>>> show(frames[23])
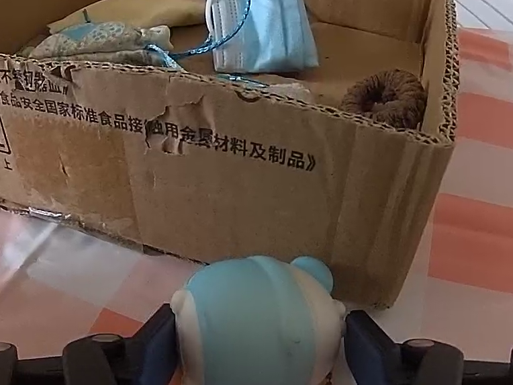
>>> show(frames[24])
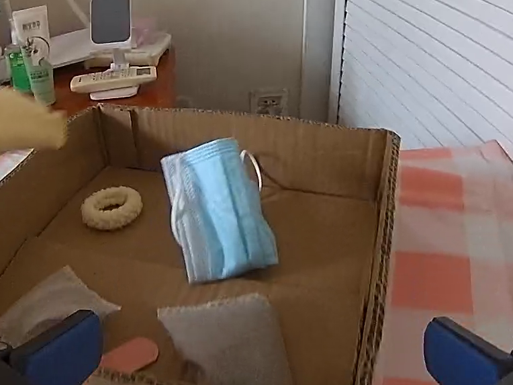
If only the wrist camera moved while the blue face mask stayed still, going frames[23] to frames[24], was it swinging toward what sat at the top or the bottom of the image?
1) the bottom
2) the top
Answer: 2
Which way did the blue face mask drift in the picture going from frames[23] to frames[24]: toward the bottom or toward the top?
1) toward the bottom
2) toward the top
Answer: 1
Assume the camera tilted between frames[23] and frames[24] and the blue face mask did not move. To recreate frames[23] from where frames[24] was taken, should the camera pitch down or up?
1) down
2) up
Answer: 1
